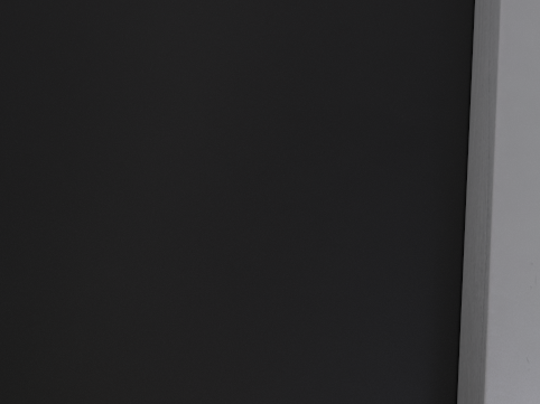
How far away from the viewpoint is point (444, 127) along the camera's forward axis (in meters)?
1.71

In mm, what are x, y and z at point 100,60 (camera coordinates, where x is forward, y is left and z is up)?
(1660, 286, 239)

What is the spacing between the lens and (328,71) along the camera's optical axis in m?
1.70

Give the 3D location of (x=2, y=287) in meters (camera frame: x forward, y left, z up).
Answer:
(1.59, 0.44, -0.14)

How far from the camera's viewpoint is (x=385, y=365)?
1.65 metres

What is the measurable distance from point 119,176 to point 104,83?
0.16 meters

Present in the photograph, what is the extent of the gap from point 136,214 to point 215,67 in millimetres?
284

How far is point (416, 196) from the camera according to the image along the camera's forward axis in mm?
1692

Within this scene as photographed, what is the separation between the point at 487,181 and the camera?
159 centimetres

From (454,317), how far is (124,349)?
1.78ft

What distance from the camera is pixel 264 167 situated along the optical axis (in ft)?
5.48

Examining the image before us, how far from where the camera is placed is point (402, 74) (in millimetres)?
1716

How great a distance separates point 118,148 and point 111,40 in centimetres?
19

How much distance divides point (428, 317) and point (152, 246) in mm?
465

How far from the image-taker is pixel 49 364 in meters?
1.59

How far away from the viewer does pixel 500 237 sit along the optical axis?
5.10 ft

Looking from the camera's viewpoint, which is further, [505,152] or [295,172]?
[295,172]

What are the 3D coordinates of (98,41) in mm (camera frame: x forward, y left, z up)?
(1664, 291, 272)

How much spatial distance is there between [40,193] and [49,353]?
264 mm

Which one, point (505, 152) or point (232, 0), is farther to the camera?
point (232, 0)
